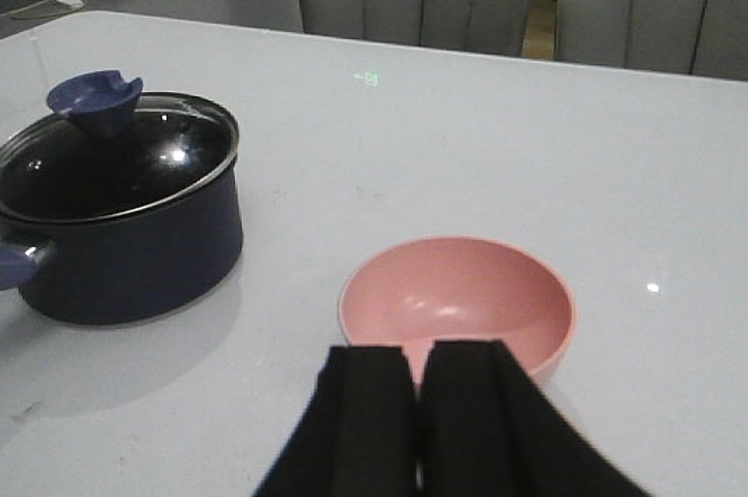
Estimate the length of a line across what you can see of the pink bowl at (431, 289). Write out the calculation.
Real size ≈ 13.1 cm
Edge pixels: (338, 308), (573, 311)
Size in the image = √((573 - 338)² + (311 - 308)²) = 235 px
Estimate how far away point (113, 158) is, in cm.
45.8
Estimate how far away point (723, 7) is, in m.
1.206
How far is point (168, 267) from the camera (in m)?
0.450
